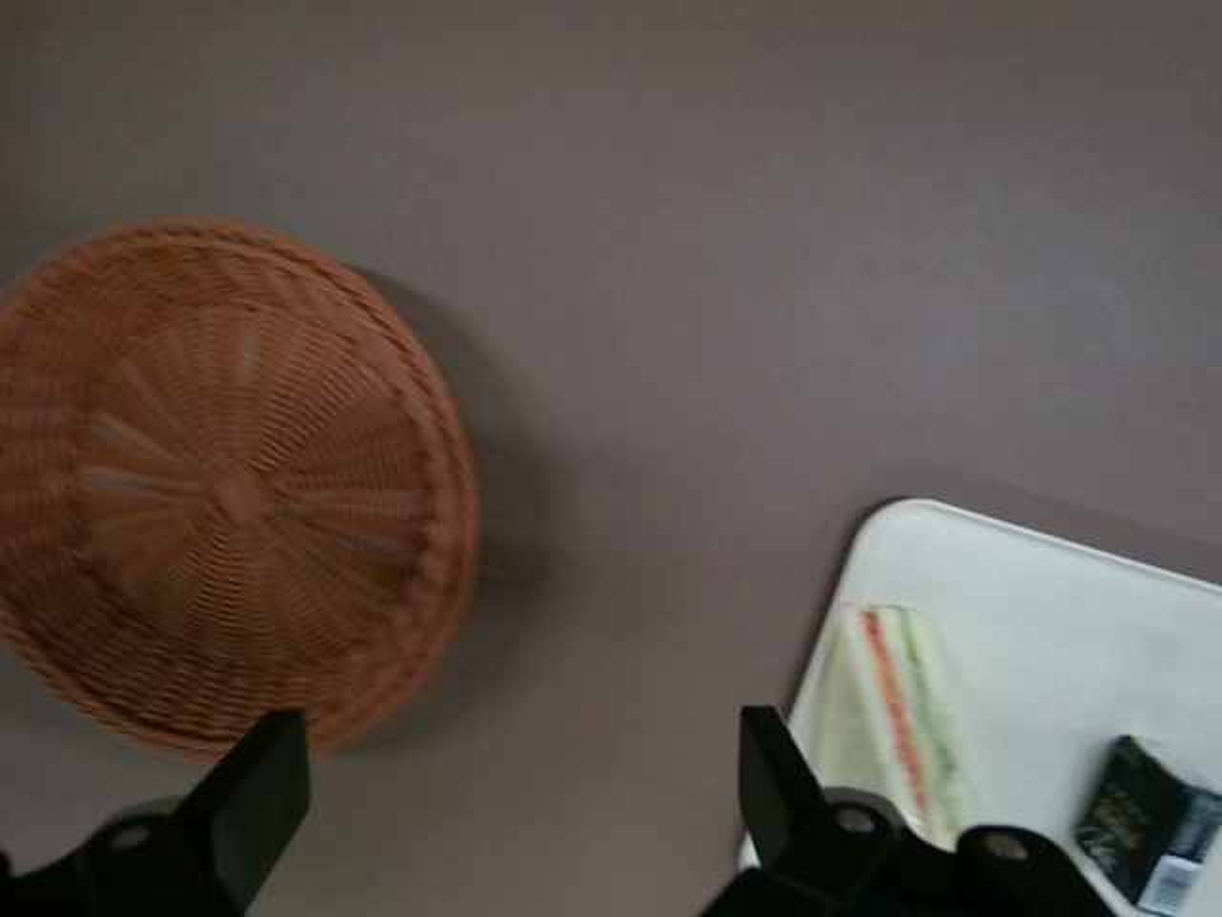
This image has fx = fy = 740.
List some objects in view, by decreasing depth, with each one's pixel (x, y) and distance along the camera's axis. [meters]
brown wicker basket: [235, 486]; 0.429 m
white tray: [1054, 650]; 0.414 m
small black box: [1150, 822]; 0.385 m

